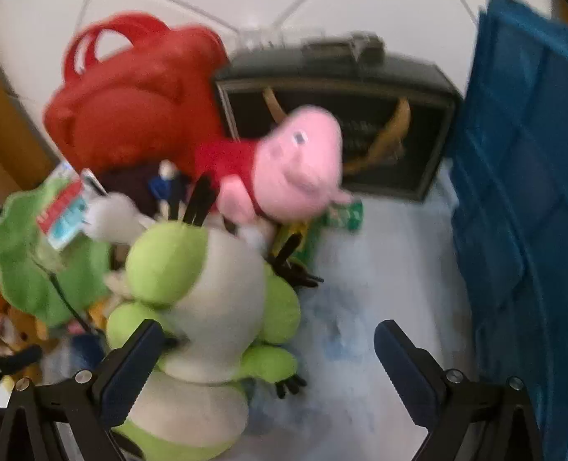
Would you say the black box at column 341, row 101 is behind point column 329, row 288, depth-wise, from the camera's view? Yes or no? no
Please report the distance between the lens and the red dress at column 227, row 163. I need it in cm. approx. 26.5 centimetres
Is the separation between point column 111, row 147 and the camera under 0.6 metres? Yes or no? yes
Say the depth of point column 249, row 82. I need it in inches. approx. 9.5 inches
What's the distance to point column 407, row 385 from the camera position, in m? approx. 0.072 metres
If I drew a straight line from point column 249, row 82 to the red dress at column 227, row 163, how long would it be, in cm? approx. 9.3 centimetres
